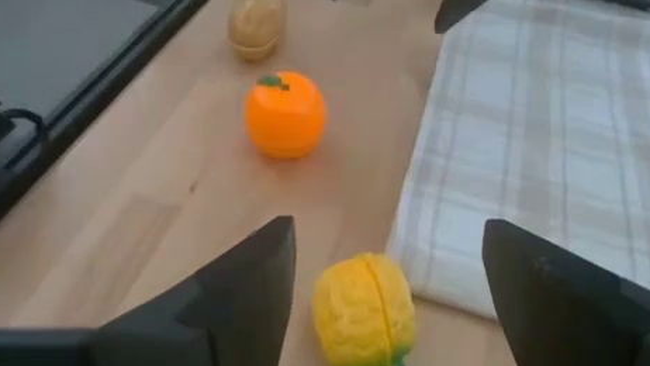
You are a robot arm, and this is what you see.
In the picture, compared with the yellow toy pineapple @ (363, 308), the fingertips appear higher.
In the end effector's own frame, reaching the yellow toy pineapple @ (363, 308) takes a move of 0.002 m left, 0.074 m down and 0.075 m forward.
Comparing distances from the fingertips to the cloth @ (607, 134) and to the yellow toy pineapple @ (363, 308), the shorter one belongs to the yellow toy pineapple.
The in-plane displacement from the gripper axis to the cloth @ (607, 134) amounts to 0.189 m right and 0.039 m down.
